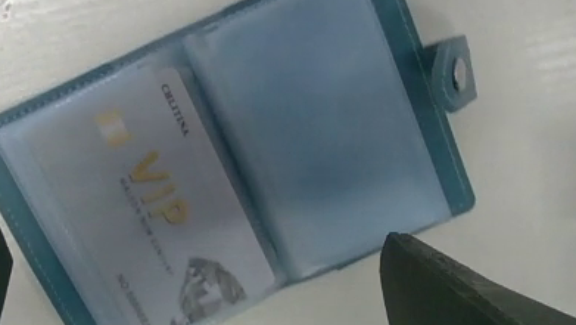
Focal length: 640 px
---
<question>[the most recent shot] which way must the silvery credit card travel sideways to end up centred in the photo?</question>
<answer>Right.</answer>
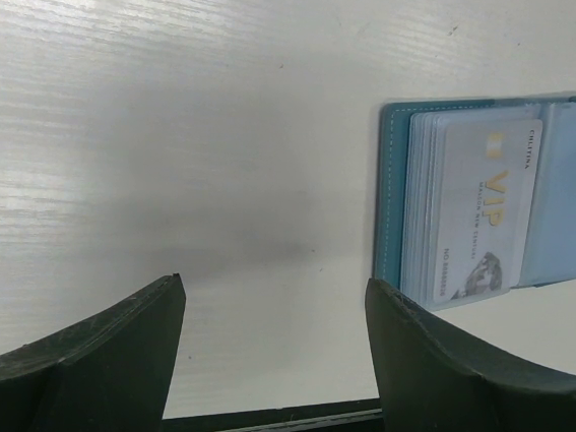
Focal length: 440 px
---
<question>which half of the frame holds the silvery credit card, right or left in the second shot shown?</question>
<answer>Right.</answer>
